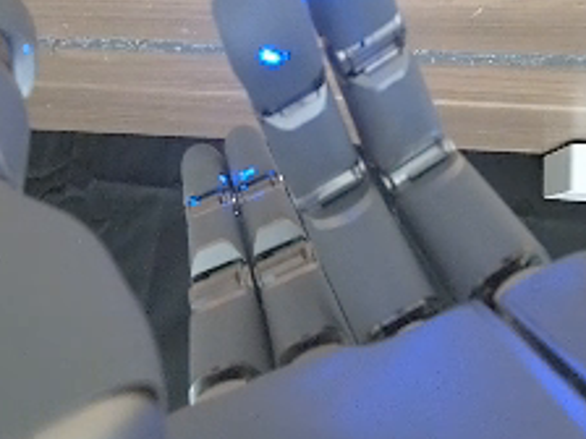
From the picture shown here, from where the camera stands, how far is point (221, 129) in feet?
1.878

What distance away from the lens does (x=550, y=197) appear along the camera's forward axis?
0.596 metres

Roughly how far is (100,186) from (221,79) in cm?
26.2

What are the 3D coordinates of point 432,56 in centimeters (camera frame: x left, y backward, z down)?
(-8.6, -35.7, -9.2)

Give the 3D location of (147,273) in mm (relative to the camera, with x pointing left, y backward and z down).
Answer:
(154, -622, 52)

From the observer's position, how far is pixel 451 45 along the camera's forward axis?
0.340 metres

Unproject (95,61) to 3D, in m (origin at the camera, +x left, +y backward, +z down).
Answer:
(0.136, -0.405, -0.101)

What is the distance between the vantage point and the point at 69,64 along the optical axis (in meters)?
0.414

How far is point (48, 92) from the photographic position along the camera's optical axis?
0.482 meters

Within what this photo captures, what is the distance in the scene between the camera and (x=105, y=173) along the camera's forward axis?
63.2cm

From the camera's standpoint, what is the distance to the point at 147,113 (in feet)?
1.743

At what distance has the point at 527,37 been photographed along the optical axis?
32.3 cm

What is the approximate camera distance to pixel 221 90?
1.493 ft
